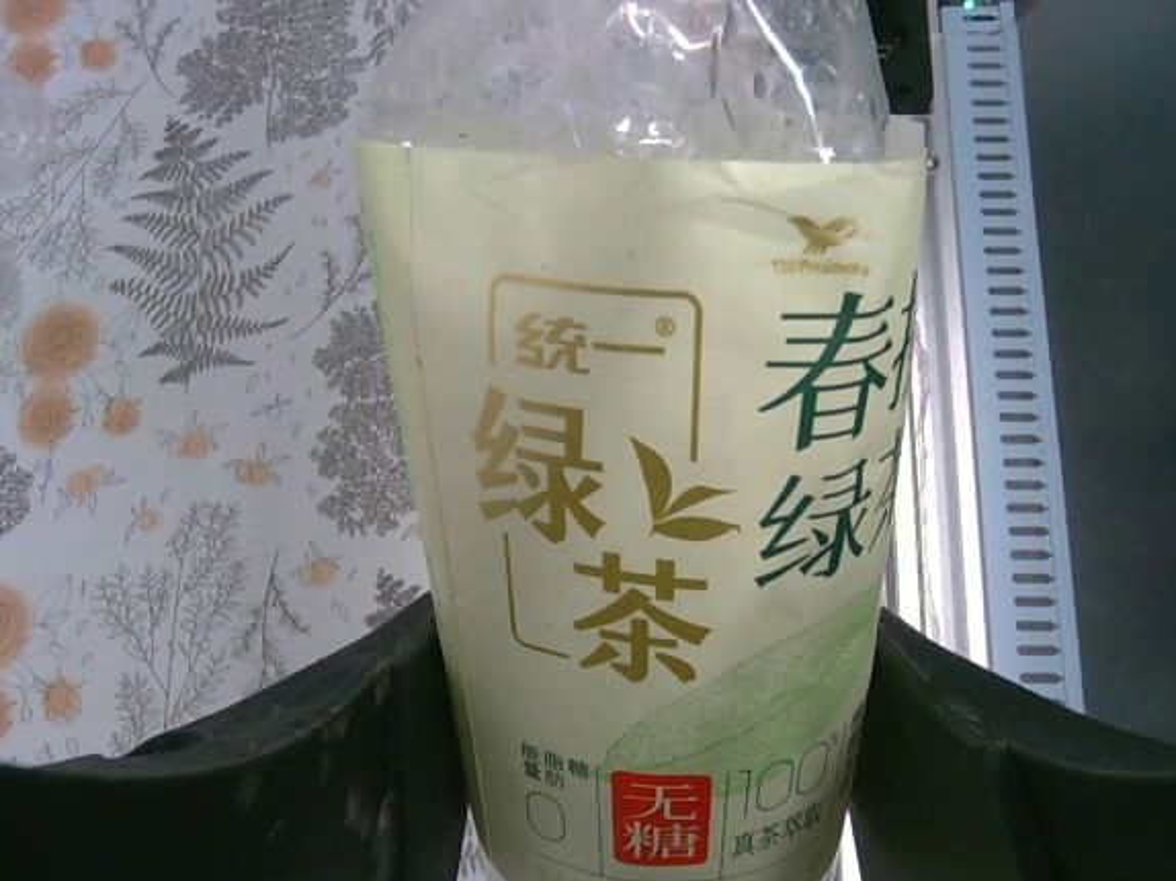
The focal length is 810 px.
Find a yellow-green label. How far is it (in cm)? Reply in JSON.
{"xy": [652, 353], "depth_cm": 6.9}
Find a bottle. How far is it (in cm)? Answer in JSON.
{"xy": [763, 82], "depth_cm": 6.7}
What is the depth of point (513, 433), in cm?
7.6
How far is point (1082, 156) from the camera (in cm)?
41.6
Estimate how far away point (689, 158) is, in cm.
6.3
